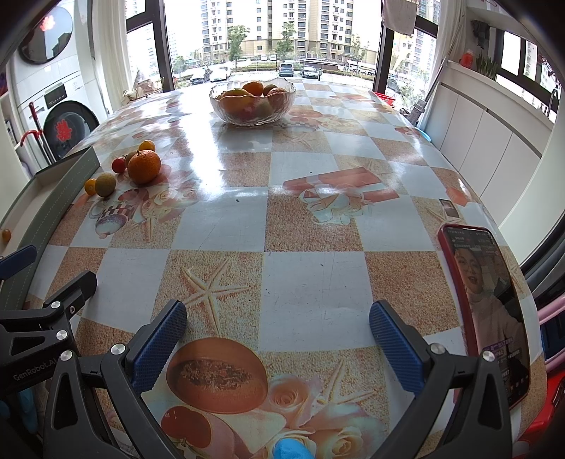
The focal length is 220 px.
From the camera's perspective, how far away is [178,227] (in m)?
0.15

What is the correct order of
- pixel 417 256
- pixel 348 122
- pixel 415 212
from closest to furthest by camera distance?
pixel 417 256 → pixel 415 212 → pixel 348 122

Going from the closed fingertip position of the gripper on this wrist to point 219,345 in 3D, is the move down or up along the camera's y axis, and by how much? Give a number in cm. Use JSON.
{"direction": "down", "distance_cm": 1.8}

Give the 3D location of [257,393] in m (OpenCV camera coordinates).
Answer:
(-0.009, 0.074, 0.086)

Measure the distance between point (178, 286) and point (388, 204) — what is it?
175 mm

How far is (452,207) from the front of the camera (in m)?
0.17

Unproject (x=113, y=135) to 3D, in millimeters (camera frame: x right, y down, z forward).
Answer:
(-336, -218, 311)

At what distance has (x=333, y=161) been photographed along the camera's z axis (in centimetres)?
20.7

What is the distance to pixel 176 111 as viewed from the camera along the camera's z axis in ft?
1.13

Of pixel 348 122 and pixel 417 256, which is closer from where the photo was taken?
pixel 417 256

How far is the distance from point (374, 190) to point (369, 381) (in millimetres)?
155

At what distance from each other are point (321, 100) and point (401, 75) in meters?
1.90

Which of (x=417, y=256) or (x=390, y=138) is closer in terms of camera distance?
(x=417, y=256)

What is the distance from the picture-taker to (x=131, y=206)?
0.17 metres

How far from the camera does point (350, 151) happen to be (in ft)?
0.73

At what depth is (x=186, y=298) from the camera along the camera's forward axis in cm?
11.9

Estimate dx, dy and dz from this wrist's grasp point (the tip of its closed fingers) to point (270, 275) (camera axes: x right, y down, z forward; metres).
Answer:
(-0.005, -0.016, -0.001)

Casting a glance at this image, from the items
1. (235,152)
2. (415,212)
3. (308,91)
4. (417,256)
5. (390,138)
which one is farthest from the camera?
(308,91)

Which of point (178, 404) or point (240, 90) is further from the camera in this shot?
point (240, 90)

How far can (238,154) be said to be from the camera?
215mm

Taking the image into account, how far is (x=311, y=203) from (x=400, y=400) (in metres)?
0.15

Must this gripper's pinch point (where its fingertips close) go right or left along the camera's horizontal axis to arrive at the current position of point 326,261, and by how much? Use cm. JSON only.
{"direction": "right", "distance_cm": 3.0}

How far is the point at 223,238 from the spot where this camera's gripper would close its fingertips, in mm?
57

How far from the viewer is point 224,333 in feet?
0.35

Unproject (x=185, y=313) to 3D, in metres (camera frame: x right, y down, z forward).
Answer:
(-0.050, 0.040, 0.108)

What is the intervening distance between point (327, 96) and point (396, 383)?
19.03 inches

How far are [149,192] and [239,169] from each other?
0.09 metres
